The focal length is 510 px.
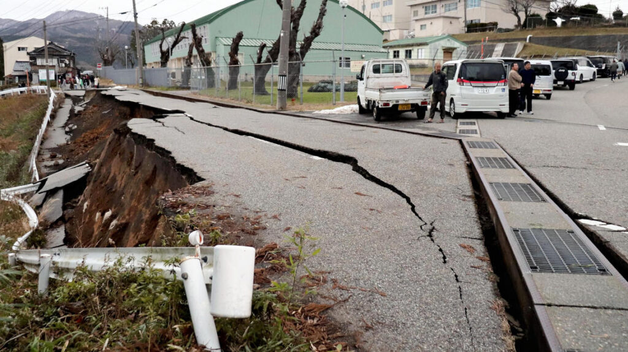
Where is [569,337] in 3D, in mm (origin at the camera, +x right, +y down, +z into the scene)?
(1405, 889, 2779)

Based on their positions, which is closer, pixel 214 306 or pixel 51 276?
pixel 214 306

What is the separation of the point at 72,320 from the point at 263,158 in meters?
6.11

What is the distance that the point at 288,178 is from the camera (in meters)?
7.38

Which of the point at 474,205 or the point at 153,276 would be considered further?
the point at 474,205

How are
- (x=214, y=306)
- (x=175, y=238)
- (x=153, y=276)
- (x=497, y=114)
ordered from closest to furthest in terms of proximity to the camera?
(x=214, y=306), (x=153, y=276), (x=175, y=238), (x=497, y=114)

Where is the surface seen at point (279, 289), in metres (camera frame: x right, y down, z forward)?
(-0.21, 0.69, 3.05)

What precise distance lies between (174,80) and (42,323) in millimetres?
44470

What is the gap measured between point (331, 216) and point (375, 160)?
352 cm

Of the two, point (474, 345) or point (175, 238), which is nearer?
point (474, 345)

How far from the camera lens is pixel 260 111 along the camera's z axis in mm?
21422

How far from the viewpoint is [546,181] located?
7035mm

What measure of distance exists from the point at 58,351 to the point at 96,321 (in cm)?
28

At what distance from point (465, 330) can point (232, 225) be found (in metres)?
2.71

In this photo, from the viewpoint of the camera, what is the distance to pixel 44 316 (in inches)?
124

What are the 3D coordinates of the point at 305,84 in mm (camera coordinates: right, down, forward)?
(-755, -8361, 46062)

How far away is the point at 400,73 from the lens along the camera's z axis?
59.4 feet

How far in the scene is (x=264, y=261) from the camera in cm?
408

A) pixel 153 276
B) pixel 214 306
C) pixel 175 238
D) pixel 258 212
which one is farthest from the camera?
pixel 258 212

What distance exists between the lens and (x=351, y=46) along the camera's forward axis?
56.3 metres

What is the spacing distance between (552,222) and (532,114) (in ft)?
45.2

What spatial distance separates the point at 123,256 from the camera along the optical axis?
3.66 meters

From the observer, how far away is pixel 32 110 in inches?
1271
